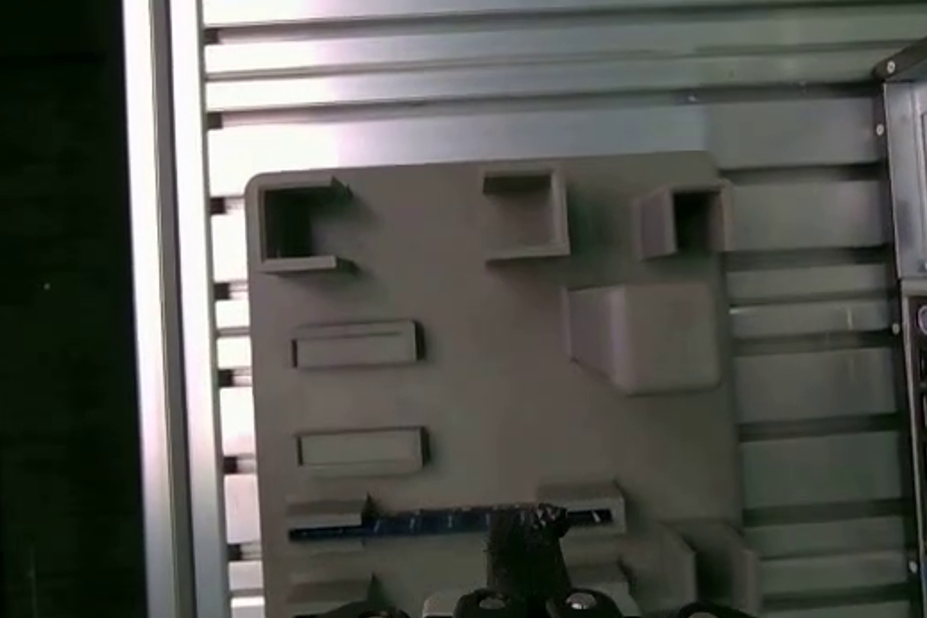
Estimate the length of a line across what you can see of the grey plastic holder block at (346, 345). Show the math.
Actual span ≈ 5.6 cm
Endpoints: (291, 348), (418, 342)
Span in pixels = √((418 − 291)² + (348 − 342)²) = 127 px
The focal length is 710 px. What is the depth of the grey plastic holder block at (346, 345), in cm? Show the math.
Distance = focal length × actual span / span in pixels = 710 × 5.6 / 127 = 31.3 cm
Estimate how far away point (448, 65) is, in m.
0.33
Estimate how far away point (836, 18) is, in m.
0.34
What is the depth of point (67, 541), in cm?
112.1
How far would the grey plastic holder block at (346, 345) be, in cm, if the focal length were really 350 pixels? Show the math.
Distance = focal length × actual span / span in pixels = 350 × 5.6 / 127 = 15.4 cm
